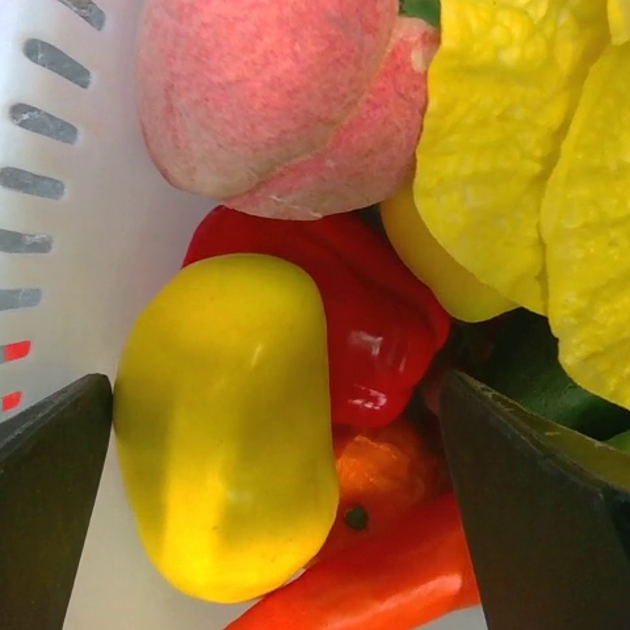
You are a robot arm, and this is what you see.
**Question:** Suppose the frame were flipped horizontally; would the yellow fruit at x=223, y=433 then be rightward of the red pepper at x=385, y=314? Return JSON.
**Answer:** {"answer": "yes"}

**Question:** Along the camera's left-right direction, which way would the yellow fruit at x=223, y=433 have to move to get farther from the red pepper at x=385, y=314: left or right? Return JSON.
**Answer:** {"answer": "left"}

